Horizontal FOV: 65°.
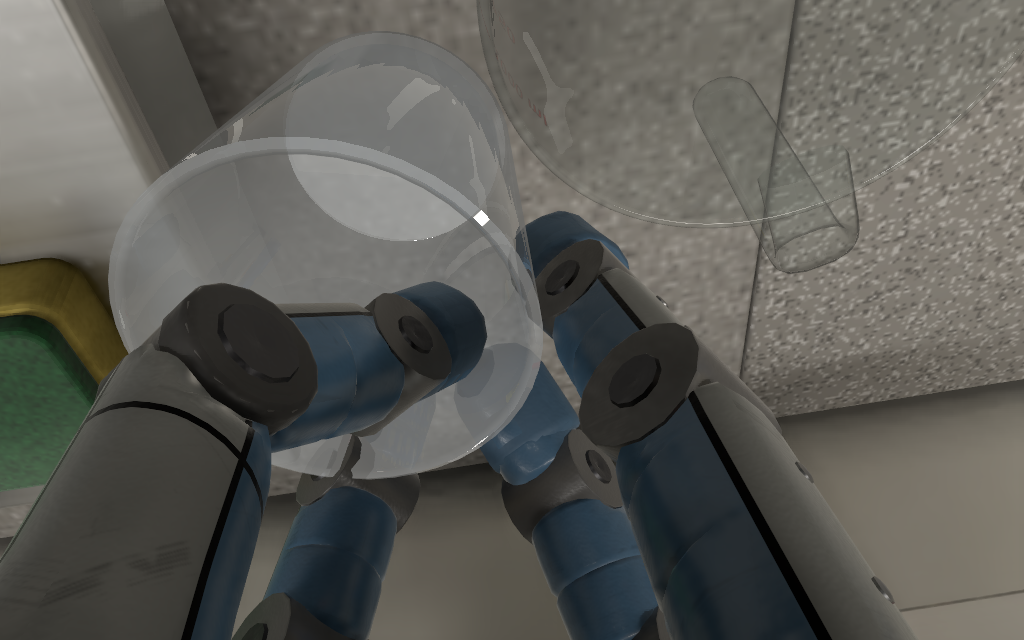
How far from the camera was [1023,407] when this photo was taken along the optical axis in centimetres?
50.8

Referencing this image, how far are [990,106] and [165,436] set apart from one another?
1.294ft

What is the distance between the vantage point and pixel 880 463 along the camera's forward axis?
49.0 cm

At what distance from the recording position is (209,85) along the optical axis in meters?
0.309

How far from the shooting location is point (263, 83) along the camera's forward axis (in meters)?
0.311

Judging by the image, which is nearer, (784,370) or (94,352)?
(94,352)

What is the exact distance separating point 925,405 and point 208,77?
0.460m

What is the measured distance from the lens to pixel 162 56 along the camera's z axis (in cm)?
25.9

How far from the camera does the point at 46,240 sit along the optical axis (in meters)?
0.226

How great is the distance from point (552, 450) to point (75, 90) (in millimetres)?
157

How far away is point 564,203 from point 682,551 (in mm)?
315

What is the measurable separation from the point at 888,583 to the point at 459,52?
35.8 cm

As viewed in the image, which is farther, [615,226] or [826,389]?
[826,389]

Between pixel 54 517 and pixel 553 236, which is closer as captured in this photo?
pixel 54 517

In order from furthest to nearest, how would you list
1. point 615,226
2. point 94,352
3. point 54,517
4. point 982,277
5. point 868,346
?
point 868,346
point 982,277
point 615,226
point 94,352
point 54,517

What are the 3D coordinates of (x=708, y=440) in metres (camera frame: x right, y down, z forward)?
(0.016, 0.010, 0.067)

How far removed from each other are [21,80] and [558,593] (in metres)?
0.176

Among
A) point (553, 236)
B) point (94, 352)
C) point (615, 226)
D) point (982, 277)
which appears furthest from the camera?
point (982, 277)

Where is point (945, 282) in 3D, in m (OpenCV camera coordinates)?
(0.234, -0.020, 0.434)

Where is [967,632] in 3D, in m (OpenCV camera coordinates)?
(0.166, 0.114, 0.293)

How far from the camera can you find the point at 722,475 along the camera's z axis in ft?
0.207

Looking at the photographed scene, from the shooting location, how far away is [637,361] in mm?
80

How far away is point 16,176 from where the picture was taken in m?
0.211
